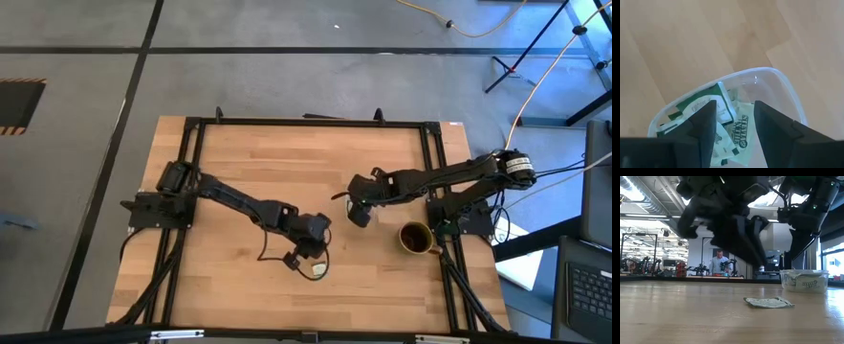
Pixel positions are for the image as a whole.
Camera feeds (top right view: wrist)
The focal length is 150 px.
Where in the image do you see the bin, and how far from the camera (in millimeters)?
(784, 95), 203 millimeters

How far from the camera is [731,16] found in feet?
0.665

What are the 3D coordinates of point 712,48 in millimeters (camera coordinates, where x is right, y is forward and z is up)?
(-26, 195, 46)

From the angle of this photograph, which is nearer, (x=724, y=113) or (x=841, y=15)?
(x=724, y=113)

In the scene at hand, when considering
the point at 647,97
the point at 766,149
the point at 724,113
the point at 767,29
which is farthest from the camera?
the point at 767,29

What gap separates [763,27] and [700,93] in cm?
12.9

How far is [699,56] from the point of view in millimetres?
191

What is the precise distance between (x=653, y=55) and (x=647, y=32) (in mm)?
31

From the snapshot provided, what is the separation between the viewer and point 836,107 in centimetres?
21.3

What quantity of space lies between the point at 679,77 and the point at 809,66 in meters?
0.174

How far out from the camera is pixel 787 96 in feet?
0.667

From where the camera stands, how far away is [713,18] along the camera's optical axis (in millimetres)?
199

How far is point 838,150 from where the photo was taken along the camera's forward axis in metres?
0.041

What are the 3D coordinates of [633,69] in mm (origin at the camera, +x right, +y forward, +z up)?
(-121, 177, 17)

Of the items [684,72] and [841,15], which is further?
[841,15]

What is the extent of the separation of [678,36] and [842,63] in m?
0.227

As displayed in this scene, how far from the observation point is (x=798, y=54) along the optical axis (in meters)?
0.212

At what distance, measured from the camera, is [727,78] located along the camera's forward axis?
15.0cm
